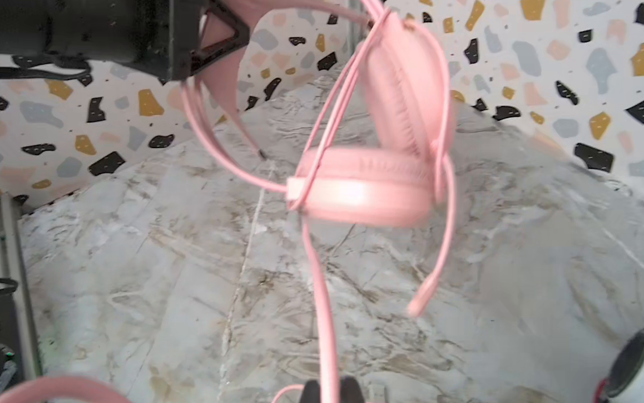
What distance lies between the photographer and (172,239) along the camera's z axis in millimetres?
528

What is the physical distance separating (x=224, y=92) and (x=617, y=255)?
1.599ft

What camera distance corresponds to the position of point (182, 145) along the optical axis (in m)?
0.662

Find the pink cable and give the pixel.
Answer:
(321, 295)

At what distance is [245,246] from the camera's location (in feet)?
1.666

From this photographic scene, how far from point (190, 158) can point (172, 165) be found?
0.031 metres

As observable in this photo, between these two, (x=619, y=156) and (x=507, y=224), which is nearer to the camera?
(x=507, y=224)

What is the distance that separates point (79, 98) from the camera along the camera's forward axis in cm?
60.9

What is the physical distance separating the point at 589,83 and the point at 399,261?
36.8 cm

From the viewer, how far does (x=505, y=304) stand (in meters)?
0.424

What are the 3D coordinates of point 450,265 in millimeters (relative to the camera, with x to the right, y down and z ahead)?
(160, 73, 463)

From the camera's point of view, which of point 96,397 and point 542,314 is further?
point 542,314

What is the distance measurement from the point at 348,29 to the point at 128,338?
0.713 meters

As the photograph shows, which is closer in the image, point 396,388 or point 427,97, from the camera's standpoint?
point 427,97

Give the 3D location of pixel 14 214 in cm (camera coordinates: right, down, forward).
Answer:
(-46.9, 1.6, 58.6)

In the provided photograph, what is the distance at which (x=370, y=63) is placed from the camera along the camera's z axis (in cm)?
27.6

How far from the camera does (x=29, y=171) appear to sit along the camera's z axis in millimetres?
623

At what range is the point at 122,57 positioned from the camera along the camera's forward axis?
242mm
